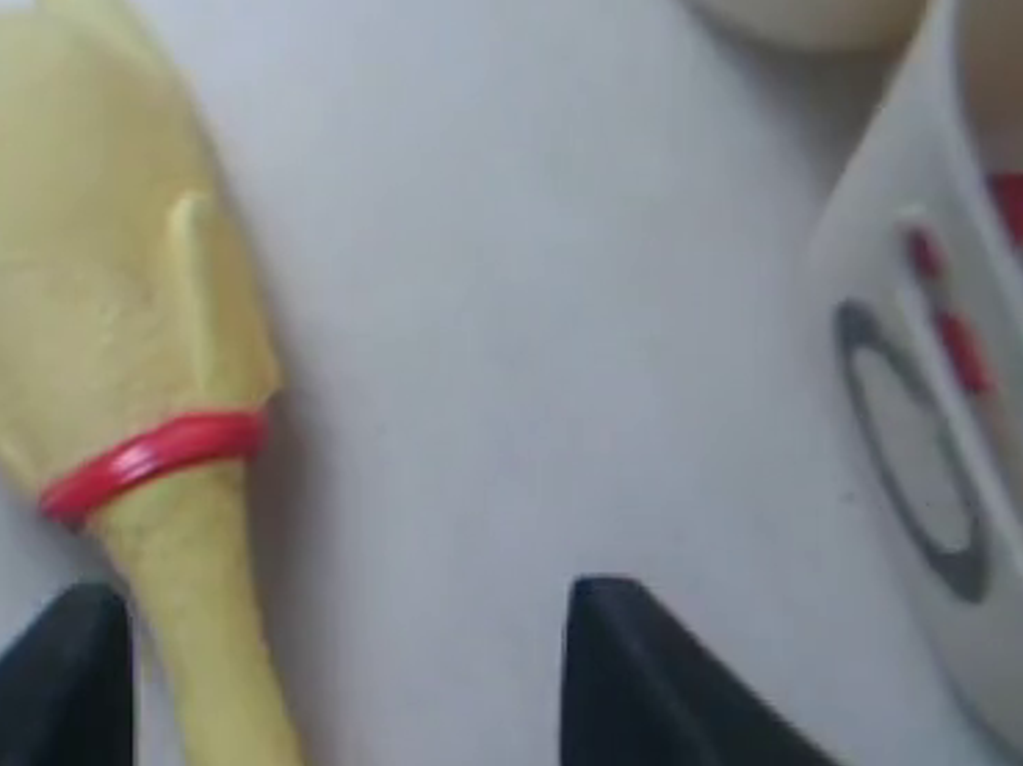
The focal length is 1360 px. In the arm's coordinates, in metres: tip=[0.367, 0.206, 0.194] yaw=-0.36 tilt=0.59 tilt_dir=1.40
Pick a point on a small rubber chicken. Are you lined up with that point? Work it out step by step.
Small rubber chicken: at (53, 241)
Spot straight below the gripper: (439, 641)
Error right in the picture ≈ -0.081 m
Error up in the picture ≈ 0.084 m
Picture right, in the arm's axes = (cos(yaw), sin(yaw)) = (cos(-0.36), sin(-0.36)) = (0.936, -0.352)
Picture up, in the arm's axes = (-sin(yaw), cos(yaw)) = (0.352, 0.936)
Move = error right × picture right + error up × picture up = -0.081 × (0.936, -0.352) + 0.084 × (0.352, 0.936) = (-0.046, 0.107) m
Target = tip + move = (0.367, 0.206) + (-0.046, 0.107) = (0.321, 0.313) m
Distance to move = √((-0.046)² + 0.107²) = 0.116 m
Lined up (within 0.02 m)? 0.116 ≥ 0.02, so no
